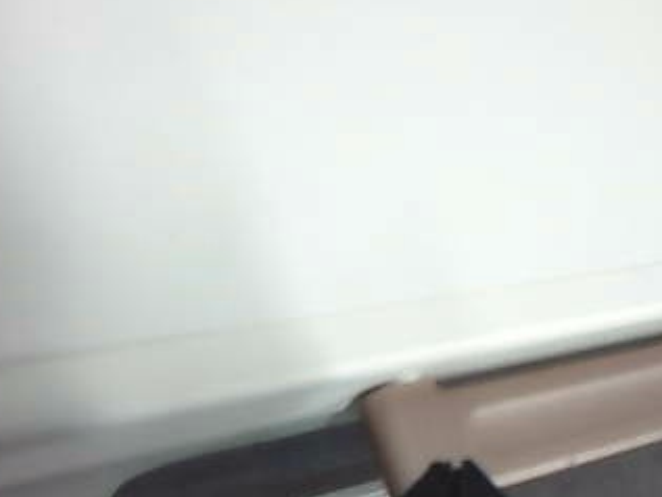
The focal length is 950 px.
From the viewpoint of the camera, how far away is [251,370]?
17.2cm

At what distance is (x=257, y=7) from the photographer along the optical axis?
215mm

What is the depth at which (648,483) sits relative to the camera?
1.470 feet

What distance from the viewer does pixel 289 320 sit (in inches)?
7.05

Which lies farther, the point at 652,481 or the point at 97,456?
the point at 652,481

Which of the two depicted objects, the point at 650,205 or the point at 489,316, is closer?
the point at 489,316

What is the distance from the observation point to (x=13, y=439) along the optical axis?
0.157m

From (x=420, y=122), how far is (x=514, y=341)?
55 millimetres

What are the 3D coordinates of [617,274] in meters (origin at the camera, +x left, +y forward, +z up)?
(-0.067, 0.216, -0.006)

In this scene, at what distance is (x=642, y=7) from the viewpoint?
0.892 ft

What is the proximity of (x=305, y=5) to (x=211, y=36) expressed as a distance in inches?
1.04

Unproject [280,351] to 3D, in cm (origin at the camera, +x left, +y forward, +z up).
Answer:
(0.9, 17.6, -1.9)

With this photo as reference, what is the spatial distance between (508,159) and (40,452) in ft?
0.392

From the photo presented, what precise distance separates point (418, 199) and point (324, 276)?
0.032m

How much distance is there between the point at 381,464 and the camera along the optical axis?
0.195 m

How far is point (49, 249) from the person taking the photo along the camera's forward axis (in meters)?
0.169

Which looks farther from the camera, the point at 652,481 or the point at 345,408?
the point at 652,481

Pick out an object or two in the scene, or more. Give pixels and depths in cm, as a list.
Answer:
- handle (594, 401): 21.5 cm
